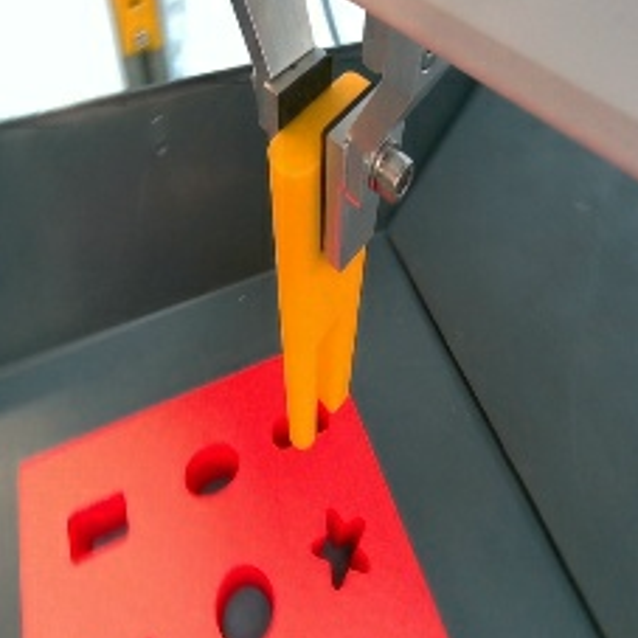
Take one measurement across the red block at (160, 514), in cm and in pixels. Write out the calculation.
Actual size ≈ 23.9 cm
Edges: (21, 514), (394, 514)
Size in the image = 394 - 21 = 373 px
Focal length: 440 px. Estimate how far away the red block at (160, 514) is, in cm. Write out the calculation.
Distance from the camera = focal length * actual size / size in the image = 440 * 23.9 / 373 = 28.2 cm
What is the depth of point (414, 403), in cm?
38.4
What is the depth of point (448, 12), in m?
0.067
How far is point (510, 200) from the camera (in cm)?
38.5
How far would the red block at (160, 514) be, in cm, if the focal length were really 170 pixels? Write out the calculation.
Distance from the camera = focal length * actual size / size in the image = 170 * 23.9 / 373 = 10.9 cm
